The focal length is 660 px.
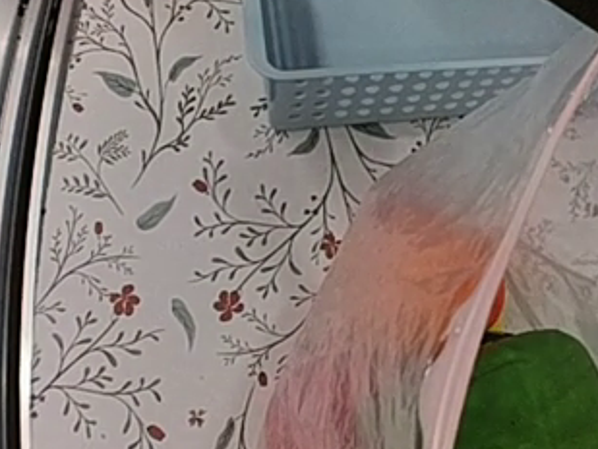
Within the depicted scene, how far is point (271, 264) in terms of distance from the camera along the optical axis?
40.2 cm

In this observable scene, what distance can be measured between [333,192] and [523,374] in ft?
0.720

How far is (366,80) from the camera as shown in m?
0.370

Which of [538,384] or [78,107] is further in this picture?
[78,107]

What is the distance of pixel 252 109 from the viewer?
1.432 ft

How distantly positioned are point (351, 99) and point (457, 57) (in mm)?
116

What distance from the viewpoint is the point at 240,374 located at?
37.9 centimetres

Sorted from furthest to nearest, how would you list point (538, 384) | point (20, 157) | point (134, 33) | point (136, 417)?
point (134, 33)
point (20, 157)
point (136, 417)
point (538, 384)

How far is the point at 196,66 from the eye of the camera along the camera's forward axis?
445 mm

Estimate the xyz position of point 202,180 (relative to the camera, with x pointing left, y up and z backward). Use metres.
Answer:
(0.062, 0.027, -0.418)

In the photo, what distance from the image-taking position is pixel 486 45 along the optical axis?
466 millimetres

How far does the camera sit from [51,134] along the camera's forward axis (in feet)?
1.383

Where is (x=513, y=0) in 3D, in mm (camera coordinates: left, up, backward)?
(-168, 178, -483)

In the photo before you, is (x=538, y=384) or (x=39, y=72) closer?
(x=538, y=384)

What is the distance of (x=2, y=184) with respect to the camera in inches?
15.98

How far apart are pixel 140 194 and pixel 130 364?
0.106 metres

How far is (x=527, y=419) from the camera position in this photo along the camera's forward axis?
213mm

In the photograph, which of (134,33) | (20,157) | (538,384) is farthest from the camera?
(134,33)

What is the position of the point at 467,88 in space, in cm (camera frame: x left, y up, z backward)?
(-10.4, 8.5, -39.6)

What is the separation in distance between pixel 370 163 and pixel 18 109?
9.65 inches

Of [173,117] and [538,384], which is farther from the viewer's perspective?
[173,117]

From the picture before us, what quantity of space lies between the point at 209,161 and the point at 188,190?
24mm

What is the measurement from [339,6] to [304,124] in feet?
0.357
